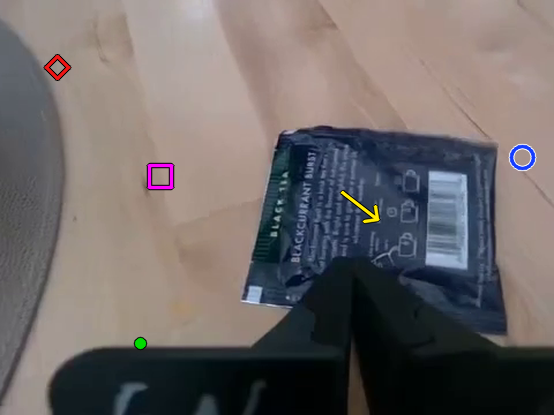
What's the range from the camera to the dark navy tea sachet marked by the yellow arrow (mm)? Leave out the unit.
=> 115
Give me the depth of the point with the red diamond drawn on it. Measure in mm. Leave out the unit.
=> 173
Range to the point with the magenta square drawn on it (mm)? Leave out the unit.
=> 137
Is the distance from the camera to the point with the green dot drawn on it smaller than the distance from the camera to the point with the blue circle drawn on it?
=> Yes.
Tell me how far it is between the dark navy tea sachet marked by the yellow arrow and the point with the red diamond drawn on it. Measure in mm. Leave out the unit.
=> 153
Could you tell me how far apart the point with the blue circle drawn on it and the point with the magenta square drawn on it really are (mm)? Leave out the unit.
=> 131
